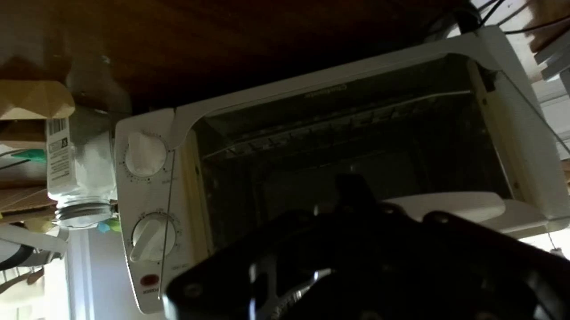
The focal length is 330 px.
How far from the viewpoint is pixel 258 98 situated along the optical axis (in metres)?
0.30

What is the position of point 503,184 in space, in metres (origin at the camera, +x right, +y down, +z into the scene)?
(0.181, 0.019, 0.274)

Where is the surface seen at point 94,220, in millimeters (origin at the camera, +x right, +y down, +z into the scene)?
(-183, 56, 311)

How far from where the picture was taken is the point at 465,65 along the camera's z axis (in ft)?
0.96

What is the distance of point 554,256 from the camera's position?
0.331ft

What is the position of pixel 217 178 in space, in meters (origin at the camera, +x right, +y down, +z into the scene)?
(-0.075, 0.018, 0.347)

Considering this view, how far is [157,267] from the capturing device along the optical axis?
279 millimetres

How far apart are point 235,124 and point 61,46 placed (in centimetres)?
16.3

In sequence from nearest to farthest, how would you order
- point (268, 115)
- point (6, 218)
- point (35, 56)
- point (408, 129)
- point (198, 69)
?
point (35, 56) → point (198, 69) → point (268, 115) → point (408, 129) → point (6, 218)

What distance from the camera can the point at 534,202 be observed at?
246 mm

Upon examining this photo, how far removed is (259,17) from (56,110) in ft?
0.61

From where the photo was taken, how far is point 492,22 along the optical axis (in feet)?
1.09

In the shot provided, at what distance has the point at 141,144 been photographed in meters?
0.29

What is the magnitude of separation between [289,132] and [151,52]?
0.565 ft

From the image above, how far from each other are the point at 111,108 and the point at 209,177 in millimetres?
123

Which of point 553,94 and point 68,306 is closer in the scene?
point 553,94

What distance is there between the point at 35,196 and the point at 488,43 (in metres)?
0.64

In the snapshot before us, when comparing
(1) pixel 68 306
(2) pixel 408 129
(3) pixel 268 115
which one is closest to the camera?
(3) pixel 268 115

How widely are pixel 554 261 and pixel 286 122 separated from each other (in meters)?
0.30

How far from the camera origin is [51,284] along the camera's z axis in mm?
1568

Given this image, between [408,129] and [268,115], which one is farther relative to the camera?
[408,129]

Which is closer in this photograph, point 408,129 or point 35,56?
point 35,56

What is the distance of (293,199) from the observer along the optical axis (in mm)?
506
